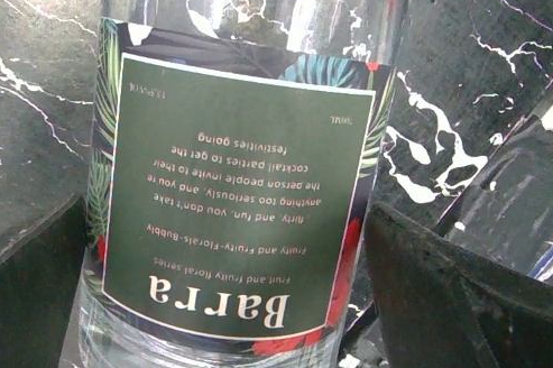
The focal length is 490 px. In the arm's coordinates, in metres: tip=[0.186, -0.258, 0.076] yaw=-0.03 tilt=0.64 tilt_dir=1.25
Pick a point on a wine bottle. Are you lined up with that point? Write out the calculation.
Wine bottle: at (234, 156)
Spot straight below the gripper: (222, 207)
Error right in the image ≈ -0.004 m
Error up in the image ≈ 0.024 m
Image right, in the arm's axes = (cos(yaw), sin(yaw)) = (cos(-0.03), sin(-0.03)) = (1.000, -0.030)
Image up, in the arm's axes = (-sin(yaw), cos(yaw)) = (0.030, 1.000)
Move = error right · image right + error up · image up = -0.004 · (1.000, -0.030) + 0.024 · (0.030, 1.000) = (-0.003, 0.024) m
Target = tip + move = (0.186, -0.258) + (-0.003, 0.024) = (0.183, -0.234) m
Length of the move = √((-0.003)² + 0.024²) = 0.024 m
Lined up (within 0.02 m)? 0.024 ≥ 0.02, so no
